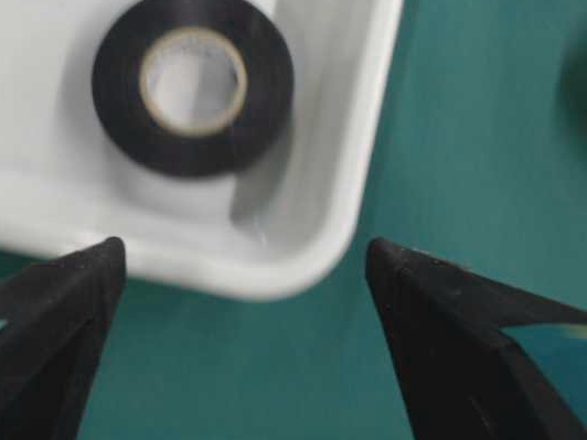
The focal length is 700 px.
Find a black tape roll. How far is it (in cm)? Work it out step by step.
Pixel: (227, 149)
Endpoints: (92, 81), (292, 81)
Size in the image = 292 - 92 = 200 px
Actual size ≈ 7.0 cm
Depth = focal length * actual size / size in the image = 700 * 7.0 / 200 = 24.5 cm
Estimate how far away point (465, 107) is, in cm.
26.3
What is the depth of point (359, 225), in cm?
26.1
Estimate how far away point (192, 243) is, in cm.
25.8
